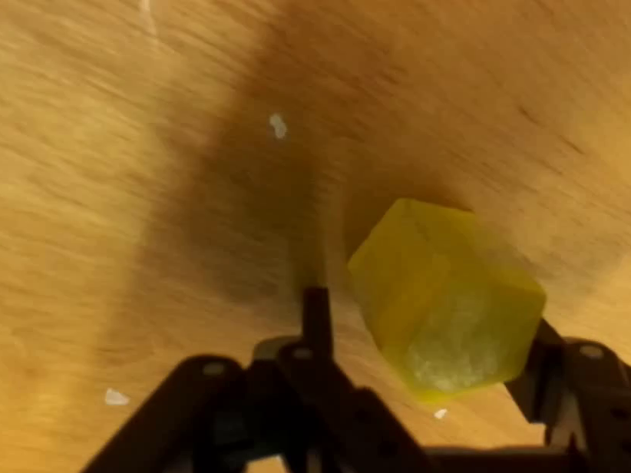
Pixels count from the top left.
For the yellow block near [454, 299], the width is 5.3 cm.
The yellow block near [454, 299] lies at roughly 11.5 cm from the camera.
